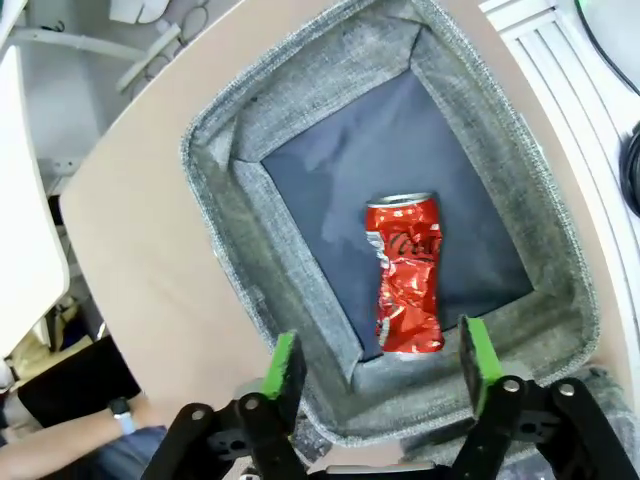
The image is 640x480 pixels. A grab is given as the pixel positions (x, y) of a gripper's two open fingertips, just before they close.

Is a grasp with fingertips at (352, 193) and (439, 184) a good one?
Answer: No

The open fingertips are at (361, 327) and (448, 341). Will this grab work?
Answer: No

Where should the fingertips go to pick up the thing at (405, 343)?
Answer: [[373, 270], [450, 267]]

